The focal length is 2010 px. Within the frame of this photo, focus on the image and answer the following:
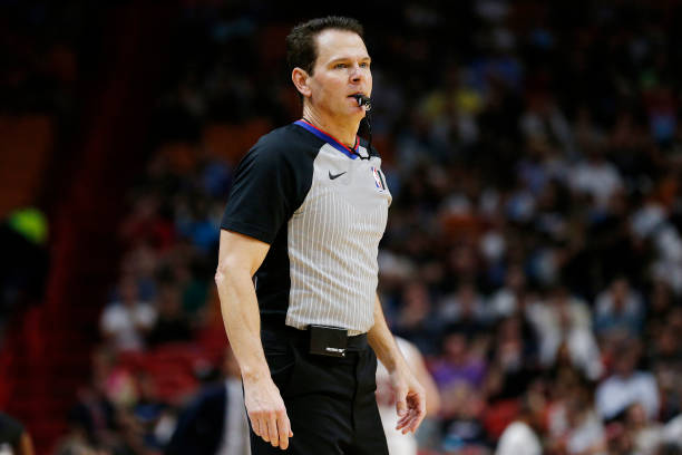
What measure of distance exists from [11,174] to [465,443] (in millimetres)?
13793

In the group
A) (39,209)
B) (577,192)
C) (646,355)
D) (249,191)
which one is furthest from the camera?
(39,209)

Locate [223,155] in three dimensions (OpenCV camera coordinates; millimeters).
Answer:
(-1783, -1090, 30422)

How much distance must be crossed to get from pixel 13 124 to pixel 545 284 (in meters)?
11.5

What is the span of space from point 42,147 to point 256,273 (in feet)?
82.7

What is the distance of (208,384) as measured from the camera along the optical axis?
47.6ft

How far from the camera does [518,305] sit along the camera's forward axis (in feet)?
71.8

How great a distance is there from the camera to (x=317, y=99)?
6406mm

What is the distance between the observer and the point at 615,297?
21.5 metres

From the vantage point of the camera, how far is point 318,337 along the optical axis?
6.00 m

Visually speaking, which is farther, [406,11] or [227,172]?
[406,11]

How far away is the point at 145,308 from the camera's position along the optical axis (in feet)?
82.2

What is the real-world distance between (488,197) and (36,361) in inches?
246

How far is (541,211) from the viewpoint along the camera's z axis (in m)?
24.8

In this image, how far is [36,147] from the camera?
3106 centimetres

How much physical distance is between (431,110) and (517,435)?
14.5 m

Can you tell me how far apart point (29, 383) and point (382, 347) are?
1853 centimetres

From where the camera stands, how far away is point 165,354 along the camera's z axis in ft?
77.2

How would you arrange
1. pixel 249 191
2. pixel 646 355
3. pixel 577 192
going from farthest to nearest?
pixel 577 192 → pixel 646 355 → pixel 249 191

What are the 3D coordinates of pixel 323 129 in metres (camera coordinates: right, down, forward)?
(-0.06, -0.31, 6.46)

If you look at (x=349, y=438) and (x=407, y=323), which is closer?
(x=349, y=438)

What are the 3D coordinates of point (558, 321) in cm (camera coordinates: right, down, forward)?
(234, 101, 2152)
